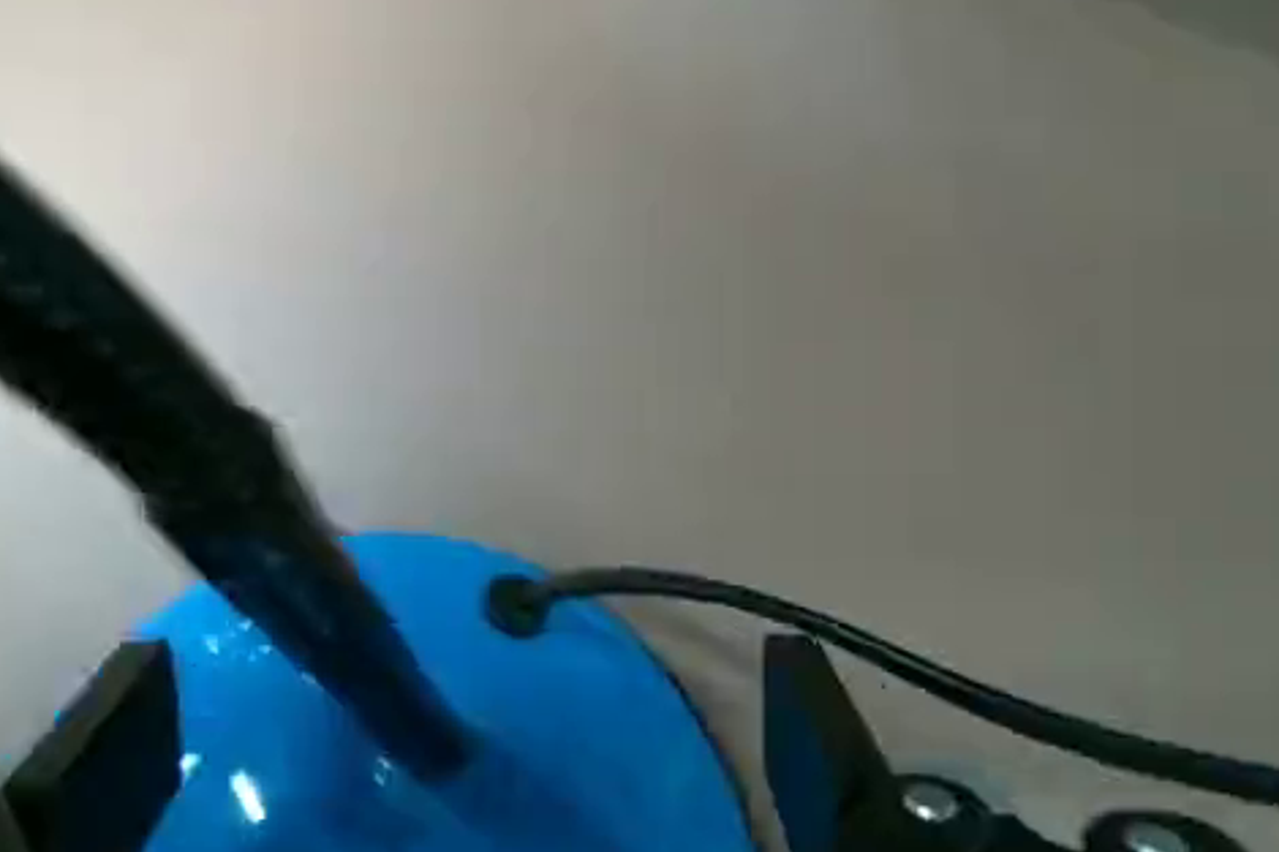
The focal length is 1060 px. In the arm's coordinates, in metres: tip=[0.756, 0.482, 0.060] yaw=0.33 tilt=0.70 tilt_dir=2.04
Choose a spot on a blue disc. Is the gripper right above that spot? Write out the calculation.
Blue disc: at (589, 793)
Where the gripper would land: (502, 681)
Error right in the picture ≈ 0.014 m
Error up in the picture ≈ -0.018 m
Picture right, in the arm's axes = (cos(yaw), sin(yaw)) = (cos(0.33), sin(0.33)) = (0.946, 0.324)
Picture up, in the arm's axes = (-sin(yaw), cos(yaw)) = (-0.324, 0.946)
Move = error right * picture right + error up * picture up = 0.014 * (0.946, 0.324) + (-0.018) * (-0.324, 0.946) = (0.019, -0.012) m
Goal = tip + move = (0.756, 0.482) + (0.019, -0.012) = (0.775, 0.470) m
Distance to move = sqrt(0.019^2 + (-0.012)^2) = 0.022 m
Lined up (within 0.02 m)? 0.022 >= 0.02, so no
